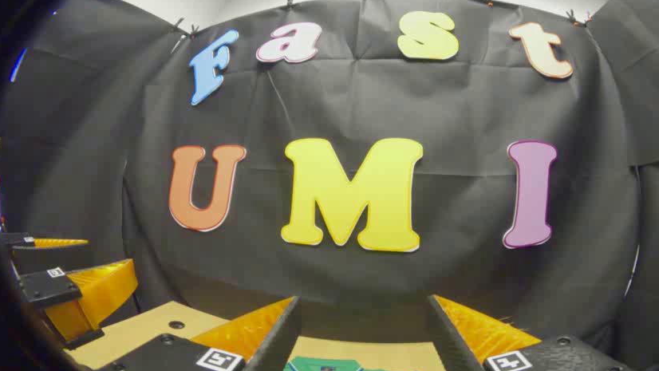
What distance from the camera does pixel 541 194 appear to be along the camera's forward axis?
0.482m

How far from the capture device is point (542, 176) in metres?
0.488

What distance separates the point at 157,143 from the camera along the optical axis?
78.5 centimetres

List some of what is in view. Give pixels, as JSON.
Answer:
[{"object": "table", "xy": [126, 333]}]

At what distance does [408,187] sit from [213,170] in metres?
0.555

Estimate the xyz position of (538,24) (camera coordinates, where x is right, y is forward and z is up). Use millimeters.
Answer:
(781, 540, 747)

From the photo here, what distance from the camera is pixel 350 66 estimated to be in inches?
28.10

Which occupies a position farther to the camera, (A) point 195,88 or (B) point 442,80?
(A) point 195,88

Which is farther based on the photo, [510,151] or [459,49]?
[459,49]

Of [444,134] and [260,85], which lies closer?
[444,134]

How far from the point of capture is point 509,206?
19.83 inches

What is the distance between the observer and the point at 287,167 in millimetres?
669

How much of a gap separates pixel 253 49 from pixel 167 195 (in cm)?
65.9

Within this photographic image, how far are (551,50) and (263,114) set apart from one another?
1046 millimetres

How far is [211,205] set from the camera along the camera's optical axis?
2.250 ft

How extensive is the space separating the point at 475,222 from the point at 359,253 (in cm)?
28.8

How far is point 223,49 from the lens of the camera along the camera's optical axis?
85.1 cm

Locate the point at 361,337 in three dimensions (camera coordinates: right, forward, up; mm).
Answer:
(72, 584, -476)
